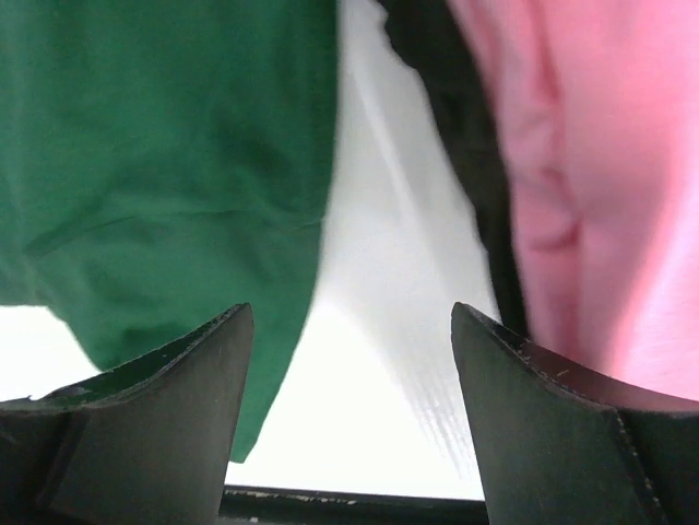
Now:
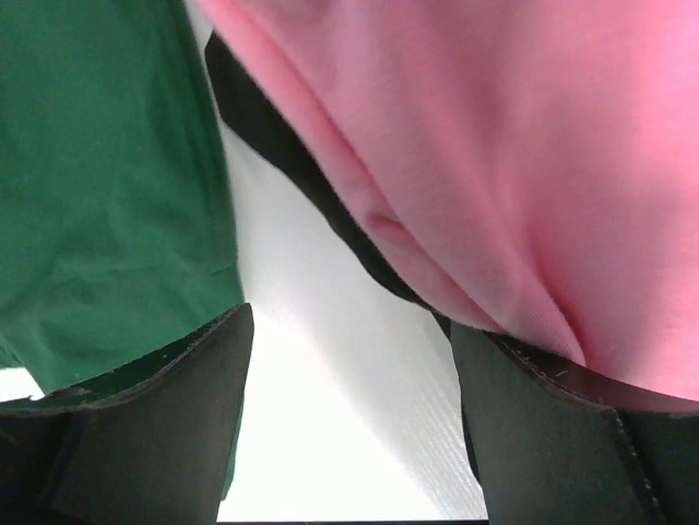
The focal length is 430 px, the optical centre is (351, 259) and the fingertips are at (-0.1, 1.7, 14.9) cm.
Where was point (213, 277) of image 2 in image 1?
[301, 230]
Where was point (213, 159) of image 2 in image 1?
[332, 102]
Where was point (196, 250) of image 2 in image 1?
[287, 199]
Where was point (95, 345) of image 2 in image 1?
[142, 290]
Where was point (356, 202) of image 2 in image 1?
[522, 155]
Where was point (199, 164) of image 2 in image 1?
[314, 106]
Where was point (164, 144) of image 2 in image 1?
[279, 80]
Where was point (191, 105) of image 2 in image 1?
[320, 41]
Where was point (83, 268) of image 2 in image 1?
[145, 206]
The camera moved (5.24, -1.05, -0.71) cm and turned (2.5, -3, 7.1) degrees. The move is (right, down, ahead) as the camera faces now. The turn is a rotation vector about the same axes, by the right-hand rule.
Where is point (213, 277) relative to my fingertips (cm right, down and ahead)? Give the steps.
Same point in image 1: (301, 230)
Lens distortion: small
With the camera's turn undone = (301, 230) rotated by (-2.5, 3, -7.1) degrees = (322, 254)
Disparity in x = 322 - 213 = 109 px
Pixels from centre = 322 - 351 = -29 px
Depth = (focal length * move right - pixels from centre * move ahead) / disparity = (430 * 5.24 - (-29) * (-0.71)) / 109 = (2253.2 - 20.59) / 109 = 2232.61 / 109 = 20.5 cm
Right of the camera = (x - centre x) * depth / focal length = (213 - 351) * 20.5 / 430 = -6.6 cm
Down from the camera = (y - centre y) * depth / focal length = (277 - 259) * 20.5 / 430 = 0.9 cm
From the fingertips = (right, down, depth) - fingertips = (-6.6, 0.9, 20.5) - (-0.1, 1.7, 14.9) = (-6.5, -0.8, 5.6) cm
Between the fingers? no
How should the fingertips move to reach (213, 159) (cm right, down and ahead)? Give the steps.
Same point in image 1: (332, 102)
Lens distortion: small
With the camera's turn undone = (332, 102) rotated by (-2.5, 3, -7.1) degrees = (337, 125)
Disparity in x = 337 - 213 = 124 px
Pixels from centre = 337 - 351 = -14 px
Depth = (focal length * move right - pixels from centre * move ahead) / disparity = (430 * 5.24 - (-14) * (-0.71)) / 124 = (2253.2 - 9.94) / 124 = 2243.26 / 124 = 18.1 cm
Right of the camera = (x - centre x) * depth / focal length = (213 - 351) * 18.1 / 430 = -5.8 cm
Down from the camera = (y - centre y) * depth / focal length = (159 - 259) * 18.1 / 430 = -4.2 cm
From the fingertips = (right, down, depth) - fingertips = (-5.8, -4.2, 18.1) - (-0.1, 1.7, 14.9) = (-5.7, -5.9, 3.2) cm
Between the fingers? no
